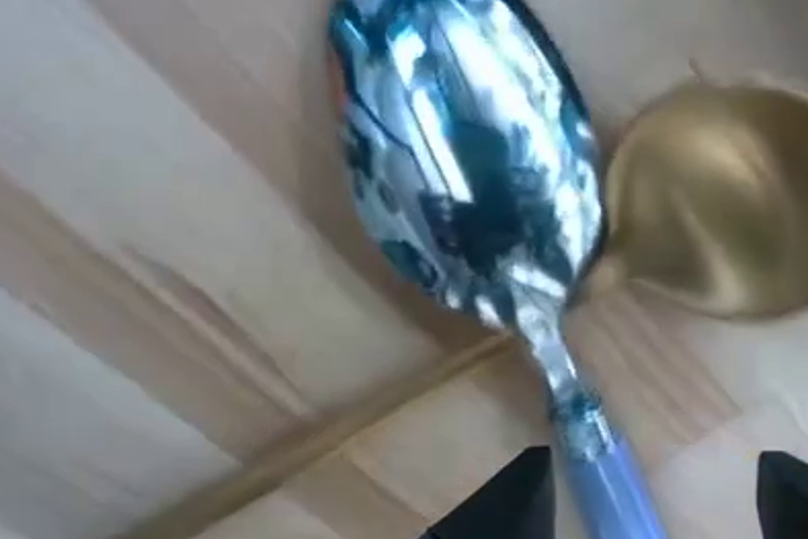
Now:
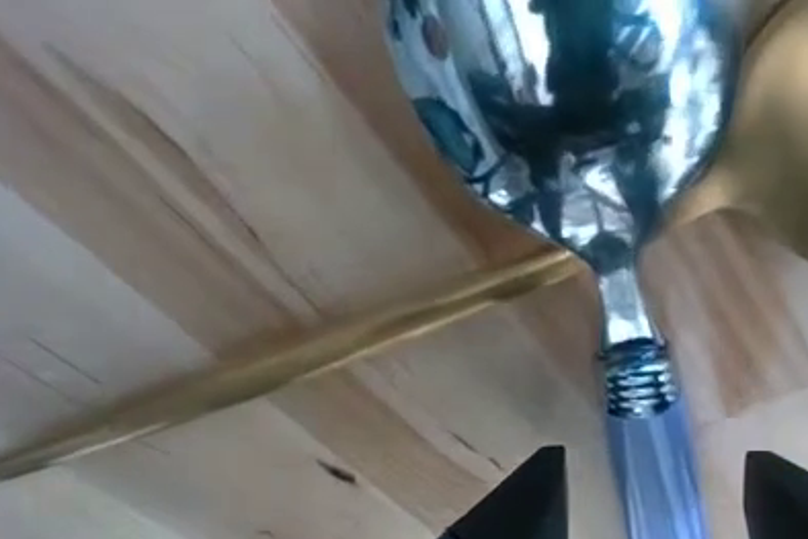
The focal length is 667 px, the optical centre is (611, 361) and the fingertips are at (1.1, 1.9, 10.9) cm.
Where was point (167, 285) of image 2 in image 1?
[202, 408]
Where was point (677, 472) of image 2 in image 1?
[637, 514]
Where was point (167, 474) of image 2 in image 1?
out of view
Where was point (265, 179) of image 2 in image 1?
[277, 314]
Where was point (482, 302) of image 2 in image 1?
[447, 380]
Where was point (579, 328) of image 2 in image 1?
[530, 396]
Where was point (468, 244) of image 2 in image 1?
[433, 341]
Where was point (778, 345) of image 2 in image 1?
[696, 389]
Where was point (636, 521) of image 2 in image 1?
out of view
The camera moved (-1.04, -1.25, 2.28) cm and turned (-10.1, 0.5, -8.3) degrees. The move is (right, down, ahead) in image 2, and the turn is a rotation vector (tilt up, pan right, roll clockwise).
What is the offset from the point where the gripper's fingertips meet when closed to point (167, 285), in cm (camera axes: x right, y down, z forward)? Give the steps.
Match in image 1: (202, 408)
Lens distortion: small
Corrected for the turn = (202, 408) rotated by (10.1, -0.5, 8.3) degrees = (195, 229)
Disparity in y = 229 - 285 = -56 px
Pixels from centre = 229 - 361 = -132 px
Depth = (focal length * move down - pixels from centre * move ahead) / disparity = (667 * (-1.25) - (-132) * 2.28) / (-56) = (-833.75 - (-300.96)) / (-56) = -532.79 / (-56) = 9.5 cm
Right of the camera = (x - centre x) * depth / focal length = (167 - 611) * 9.5 / 667 = -6.3 cm
Down from the camera = (y - centre y) * depth / focal length = (285 - 361) * 9.5 / 667 = -1.1 cm
From the fingertips = (right, down, depth) - fingertips = (-6.3, -1.1, 9.5) - (1.1, 1.9, 10.9) = (-7.4, -3.0, -1.4) cm
Between the fingers? no
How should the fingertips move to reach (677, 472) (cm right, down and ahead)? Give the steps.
Match in image 1: (637, 514)
Lens distortion: small
Corrected for the turn = (637, 514) rotated by (10.1, -0.5, 8.3) degrees = (617, 396)
Disparity in y = 396 - 472 = -76 px
Pixels from centre = 396 - 361 = 35 px
Depth = (focal length * move down - pixels from centre * move ahead) / disparity = (667 * (-1.25) - 35 * 2.28) / (-76) = (-833.75 - 79.8) / (-76) = -913.55 / (-76) = 12.0 cm
Right of the camera = (x - centre x) * depth / focal length = (677 - 611) * 12.0 / 667 = 1.2 cm
Down from the camera = (y - centre y) * depth / focal length = (472 - 361) * 12.0 / 667 = 2.0 cm
From the fingertips = (right, down, depth) - fingertips = (1.2, 2.0, 12.0) - (1.1, 1.9, 10.9) = (0.1, 0.1, 1.1) cm
Between the fingers? maybe
